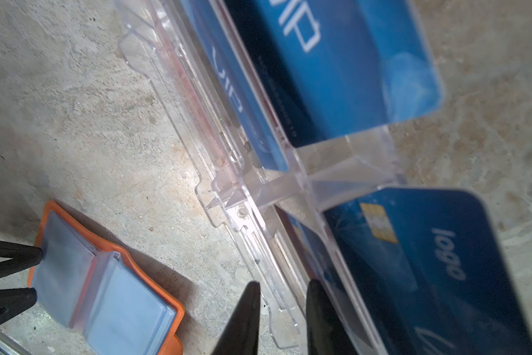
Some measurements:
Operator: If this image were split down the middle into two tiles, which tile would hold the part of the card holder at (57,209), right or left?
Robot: left
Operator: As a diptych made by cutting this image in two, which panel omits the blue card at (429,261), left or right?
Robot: left
